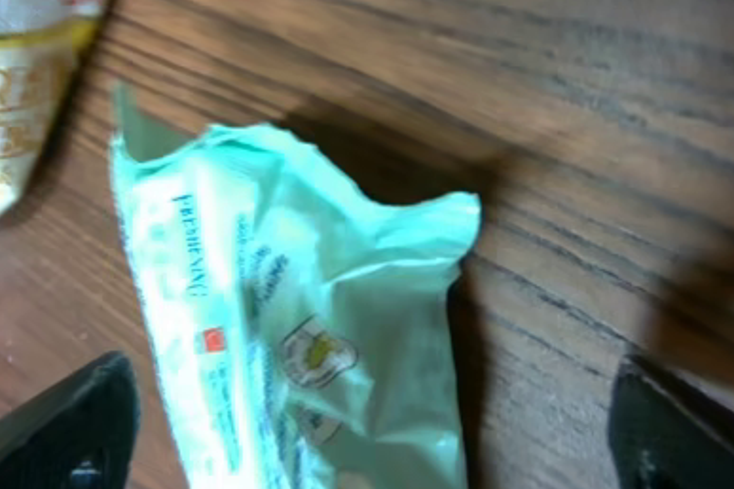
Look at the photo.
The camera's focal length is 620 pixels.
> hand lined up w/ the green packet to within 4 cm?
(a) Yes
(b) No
(a) Yes
